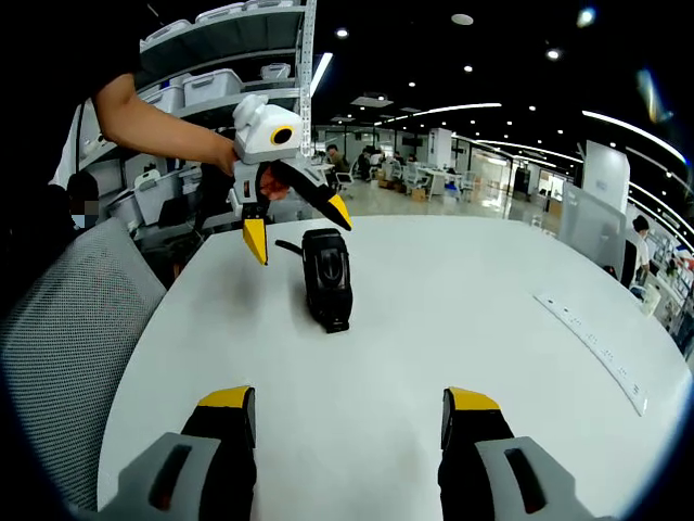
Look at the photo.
Work out how far point (515,393) is from the camera's viewpoint.
A. 152 mm B. 230 mm
A. 152 mm

Camera distance of point (364,168)?
A. 1532 mm B. 5158 mm C. 2296 mm D. 3442 mm
B. 5158 mm

What's the range from the camera to point (292,338)?
A. 224 mm B. 132 mm
A. 224 mm

how about point (499,214), is it farther than 2000 mm from the camera
A. No B. Yes
B. Yes

Distance of point (182,317) from the lens?
A. 517 mm B. 2385 mm C. 1110 mm D. 241 mm
D. 241 mm

Distance, point (364,168) to point (182,317)?
A. 5653 mm B. 25895 mm C. 12099 mm
A. 5653 mm

